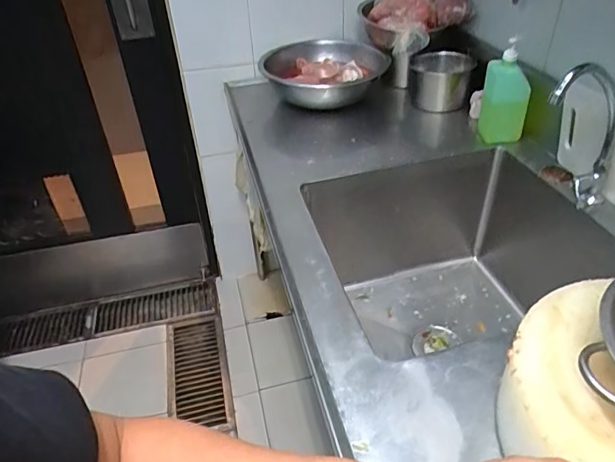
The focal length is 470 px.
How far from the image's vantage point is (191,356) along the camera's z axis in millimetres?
1800

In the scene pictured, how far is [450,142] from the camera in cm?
129.4

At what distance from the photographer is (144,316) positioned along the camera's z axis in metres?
1.932

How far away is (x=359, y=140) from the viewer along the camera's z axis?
1.180m

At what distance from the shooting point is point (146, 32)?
1.423 meters

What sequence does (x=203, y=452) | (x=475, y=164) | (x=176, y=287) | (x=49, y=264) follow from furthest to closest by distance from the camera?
(x=176, y=287) > (x=49, y=264) > (x=475, y=164) > (x=203, y=452)

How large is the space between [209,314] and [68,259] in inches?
22.28

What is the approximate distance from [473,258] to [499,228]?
109 millimetres

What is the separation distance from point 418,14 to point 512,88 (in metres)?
0.342

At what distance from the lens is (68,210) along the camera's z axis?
1788 millimetres

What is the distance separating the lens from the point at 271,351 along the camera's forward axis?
1.819m

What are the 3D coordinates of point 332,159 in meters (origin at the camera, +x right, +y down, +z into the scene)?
(0.062, -0.175, 1.155)

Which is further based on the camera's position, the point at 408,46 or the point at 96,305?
the point at 96,305

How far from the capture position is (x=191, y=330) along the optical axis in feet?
5.939

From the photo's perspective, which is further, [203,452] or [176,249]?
[176,249]

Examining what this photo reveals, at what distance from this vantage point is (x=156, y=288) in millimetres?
1972

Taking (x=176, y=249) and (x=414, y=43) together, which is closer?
(x=414, y=43)

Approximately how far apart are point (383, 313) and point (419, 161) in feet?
1.272

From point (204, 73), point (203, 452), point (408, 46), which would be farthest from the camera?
point (204, 73)

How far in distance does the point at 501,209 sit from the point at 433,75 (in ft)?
1.289

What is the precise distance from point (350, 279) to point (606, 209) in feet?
1.986

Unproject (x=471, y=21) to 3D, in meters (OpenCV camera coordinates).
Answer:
(0.432, -0.550, 1.247)

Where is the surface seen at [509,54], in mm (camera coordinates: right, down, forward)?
(441, -383, 1031)
